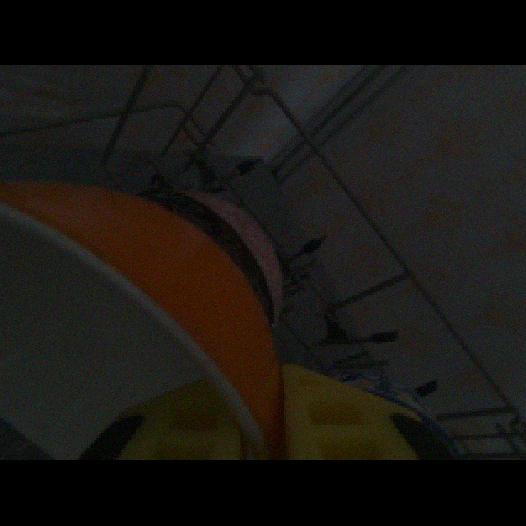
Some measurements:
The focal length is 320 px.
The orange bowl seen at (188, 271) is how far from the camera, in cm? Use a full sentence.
The orange bowl seen at (188, 271) appears at a camera distance of 6.5 centimetres.
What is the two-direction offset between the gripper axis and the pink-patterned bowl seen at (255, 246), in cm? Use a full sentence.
Aligning the claw with the pink-patterned bowl seen at (255, 246) in the tool frame takes 0.6 centimetres to the left and 1.0 centimetres up.
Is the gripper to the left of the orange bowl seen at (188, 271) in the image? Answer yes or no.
No.
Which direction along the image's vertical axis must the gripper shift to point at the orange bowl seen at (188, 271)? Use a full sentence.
To aim directly at the orange bowl seen at (188, 271), the end effector must shift, in its own camera frame, up.
